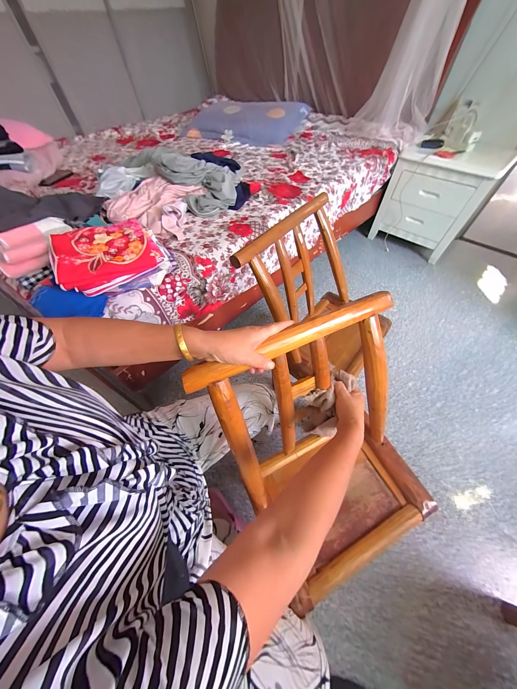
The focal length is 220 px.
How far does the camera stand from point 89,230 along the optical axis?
551 mm

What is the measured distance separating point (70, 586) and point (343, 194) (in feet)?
4.475

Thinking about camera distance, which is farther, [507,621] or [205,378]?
[507,621]

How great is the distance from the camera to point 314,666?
0.339 meters

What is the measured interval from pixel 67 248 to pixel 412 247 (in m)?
1.715

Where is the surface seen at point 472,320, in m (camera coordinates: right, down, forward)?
(1.069, -0.119, 1.102)

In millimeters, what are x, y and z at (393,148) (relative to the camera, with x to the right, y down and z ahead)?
(693, -1006, 1132)

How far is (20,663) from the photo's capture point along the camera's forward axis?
0.113 m

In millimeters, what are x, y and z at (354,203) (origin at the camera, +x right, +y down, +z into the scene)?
(502, -741, 1156)

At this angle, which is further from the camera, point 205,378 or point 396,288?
point 396,288

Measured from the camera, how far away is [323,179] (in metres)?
1.014

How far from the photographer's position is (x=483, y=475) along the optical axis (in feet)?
2.460

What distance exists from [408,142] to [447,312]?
3.047 ft

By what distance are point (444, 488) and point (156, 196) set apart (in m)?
1.406

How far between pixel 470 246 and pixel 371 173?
85.3cm

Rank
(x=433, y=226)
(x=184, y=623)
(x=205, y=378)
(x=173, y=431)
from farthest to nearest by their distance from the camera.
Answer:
(x=433, y=226) → (x=173, y=431) → (x=205, y=378) → (x=184, y=623)

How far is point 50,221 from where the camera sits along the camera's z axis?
61.8 cm

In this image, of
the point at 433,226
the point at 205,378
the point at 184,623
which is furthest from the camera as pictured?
the point at 433,226

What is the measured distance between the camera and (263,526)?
0.250m

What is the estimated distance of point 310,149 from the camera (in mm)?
1215

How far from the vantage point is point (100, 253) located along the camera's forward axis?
53.6cm

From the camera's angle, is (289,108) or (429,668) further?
(289,108)

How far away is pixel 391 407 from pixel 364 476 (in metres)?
0.473
